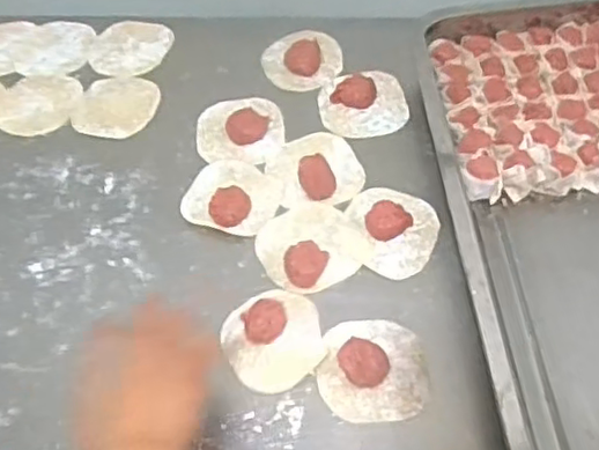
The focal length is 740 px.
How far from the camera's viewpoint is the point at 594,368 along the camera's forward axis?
0.537 m

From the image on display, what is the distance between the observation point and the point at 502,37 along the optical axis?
69.6cm

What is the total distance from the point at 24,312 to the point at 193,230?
0.496 feet

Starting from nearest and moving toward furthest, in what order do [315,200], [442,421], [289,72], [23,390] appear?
[442,421] < [23,390] < [315,200] < [289,72]

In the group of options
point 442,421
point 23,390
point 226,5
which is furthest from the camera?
point 226,5

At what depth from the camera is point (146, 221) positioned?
64.6cm

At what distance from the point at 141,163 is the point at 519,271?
349 millimetres

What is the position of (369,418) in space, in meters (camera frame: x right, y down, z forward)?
(0.051, 0.140, 0.533)

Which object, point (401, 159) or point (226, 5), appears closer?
point (401, 159)

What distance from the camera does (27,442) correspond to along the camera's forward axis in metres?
0.554

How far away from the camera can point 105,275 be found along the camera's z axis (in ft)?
2.037

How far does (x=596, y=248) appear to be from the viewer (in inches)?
23.24

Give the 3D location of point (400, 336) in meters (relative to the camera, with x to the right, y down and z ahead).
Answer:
(0.078, 0.086, 0.566)

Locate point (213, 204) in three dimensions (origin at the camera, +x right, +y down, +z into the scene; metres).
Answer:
(-0.073, -0.018, 0.633)

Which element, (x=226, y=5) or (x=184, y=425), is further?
(x=226, y=5)

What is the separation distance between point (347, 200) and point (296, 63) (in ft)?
0.562

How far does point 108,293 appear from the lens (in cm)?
60.9

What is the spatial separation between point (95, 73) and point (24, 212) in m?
0.174

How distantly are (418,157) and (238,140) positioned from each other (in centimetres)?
16.5

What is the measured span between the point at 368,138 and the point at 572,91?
7.34 inches

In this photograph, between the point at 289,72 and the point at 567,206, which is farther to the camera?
the point at 289,72

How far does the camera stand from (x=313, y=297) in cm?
58.4

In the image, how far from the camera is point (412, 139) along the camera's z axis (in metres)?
0.674
